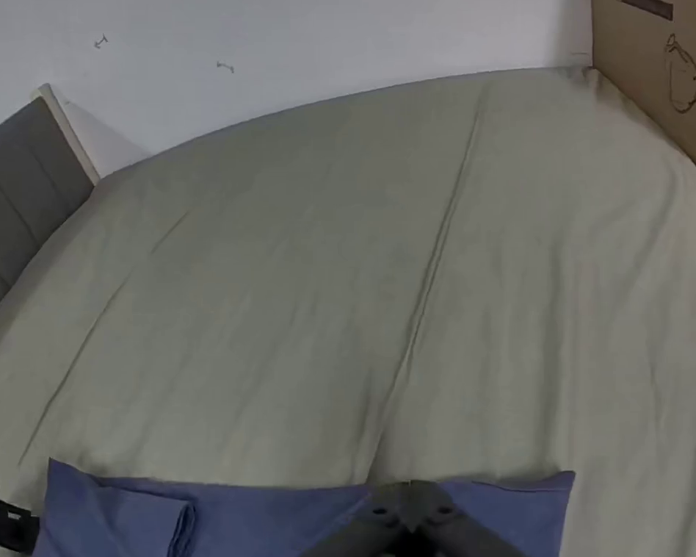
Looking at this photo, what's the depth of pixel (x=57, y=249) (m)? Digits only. 0.887
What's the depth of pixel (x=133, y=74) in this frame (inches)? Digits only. 40.0
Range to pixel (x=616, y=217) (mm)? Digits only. 417
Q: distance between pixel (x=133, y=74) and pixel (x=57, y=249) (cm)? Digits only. 52.3
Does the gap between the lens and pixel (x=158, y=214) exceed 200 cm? no
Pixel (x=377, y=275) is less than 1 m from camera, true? yes
